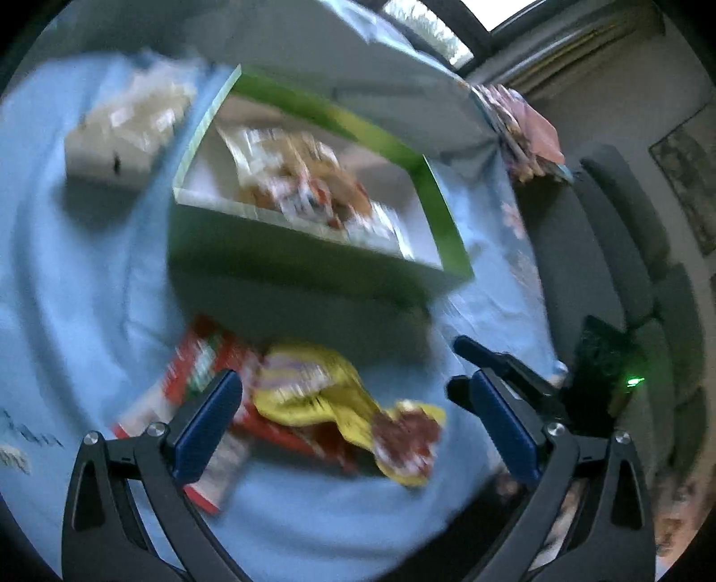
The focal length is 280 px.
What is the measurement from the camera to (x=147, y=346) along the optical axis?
0.410ft

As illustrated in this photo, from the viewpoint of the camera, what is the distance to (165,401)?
11.1 cm

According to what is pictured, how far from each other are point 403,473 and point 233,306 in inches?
6.83

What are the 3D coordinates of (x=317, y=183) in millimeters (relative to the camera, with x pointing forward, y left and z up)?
(187, 30, 79)

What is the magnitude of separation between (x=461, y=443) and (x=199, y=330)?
26.2 cm

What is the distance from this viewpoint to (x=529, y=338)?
52.6cm

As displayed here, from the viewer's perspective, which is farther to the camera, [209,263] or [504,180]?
[504,180]

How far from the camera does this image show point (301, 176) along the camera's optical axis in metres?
0.180

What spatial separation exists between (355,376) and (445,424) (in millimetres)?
131

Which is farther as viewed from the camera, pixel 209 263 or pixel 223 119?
pixel 223 119

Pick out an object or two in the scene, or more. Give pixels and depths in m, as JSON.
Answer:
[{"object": "red snack pack", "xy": [201, 371], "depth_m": 0.125}, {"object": "green open box", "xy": [286, 250], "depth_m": 0.167}, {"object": "yellow snack bag", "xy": [339, 394], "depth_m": 0.164}]

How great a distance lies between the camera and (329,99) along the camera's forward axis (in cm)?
38.9

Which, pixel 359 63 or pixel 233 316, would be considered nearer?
pixel 233 316

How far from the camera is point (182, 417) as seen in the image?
0.223ft

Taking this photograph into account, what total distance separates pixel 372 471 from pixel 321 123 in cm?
34.6

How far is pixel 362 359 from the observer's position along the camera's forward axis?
0.219 metres

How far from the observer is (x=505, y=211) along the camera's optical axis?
0.644 m

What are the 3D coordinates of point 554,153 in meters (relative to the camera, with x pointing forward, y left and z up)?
(0.653, -0.650, 0.464)
